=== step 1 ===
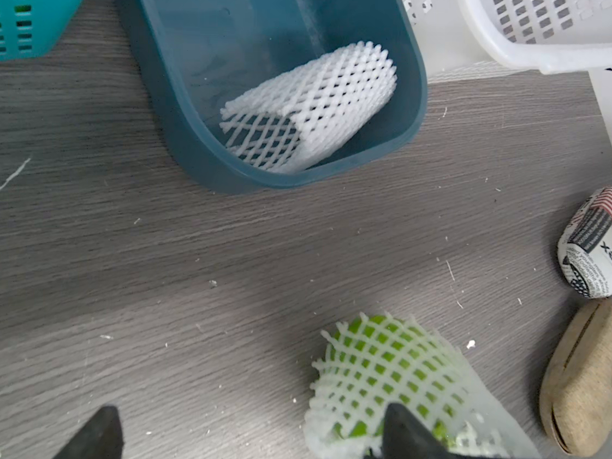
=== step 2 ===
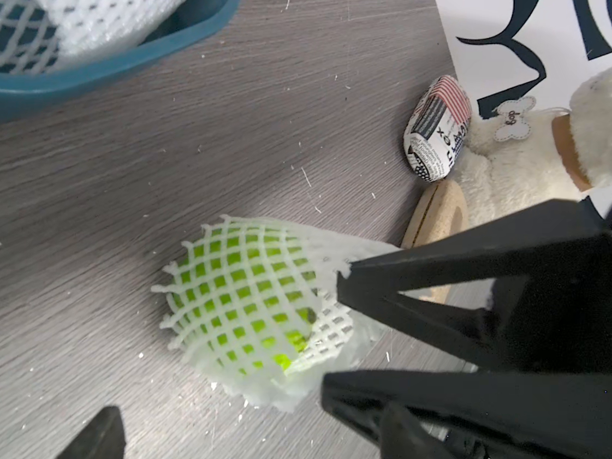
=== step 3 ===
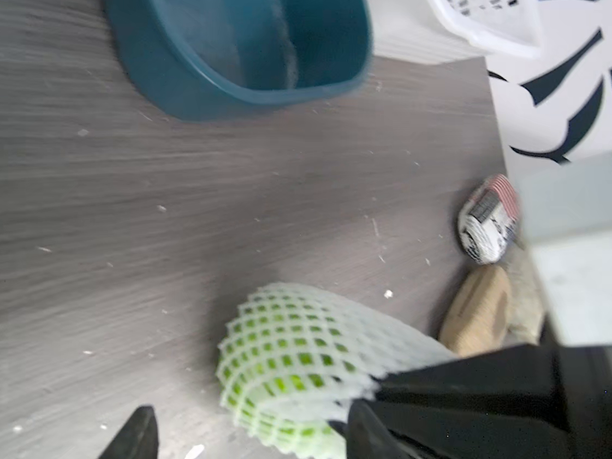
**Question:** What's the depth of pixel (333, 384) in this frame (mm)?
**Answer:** 156 millimeters

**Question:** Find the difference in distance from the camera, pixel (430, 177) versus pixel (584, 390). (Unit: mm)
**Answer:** 317 millimeters

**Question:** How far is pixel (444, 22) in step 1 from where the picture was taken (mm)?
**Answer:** 230 millimeters

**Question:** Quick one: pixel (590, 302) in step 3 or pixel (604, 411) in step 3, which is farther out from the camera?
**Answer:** pixel (604, 411) in step 3

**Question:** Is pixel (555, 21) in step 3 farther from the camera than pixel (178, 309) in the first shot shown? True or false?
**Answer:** true

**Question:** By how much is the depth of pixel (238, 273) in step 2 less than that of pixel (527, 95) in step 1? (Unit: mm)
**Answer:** 302 millimeters

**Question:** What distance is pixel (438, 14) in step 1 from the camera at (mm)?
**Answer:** 230 millimeters

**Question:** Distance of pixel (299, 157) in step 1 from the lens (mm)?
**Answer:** 186 millimeters

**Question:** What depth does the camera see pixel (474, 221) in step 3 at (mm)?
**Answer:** 446 millimeters

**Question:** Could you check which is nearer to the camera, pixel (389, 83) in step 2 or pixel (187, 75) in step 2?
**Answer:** pixel (187, 75) in step 2

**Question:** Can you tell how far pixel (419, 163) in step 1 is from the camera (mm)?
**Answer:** 327 millimeters

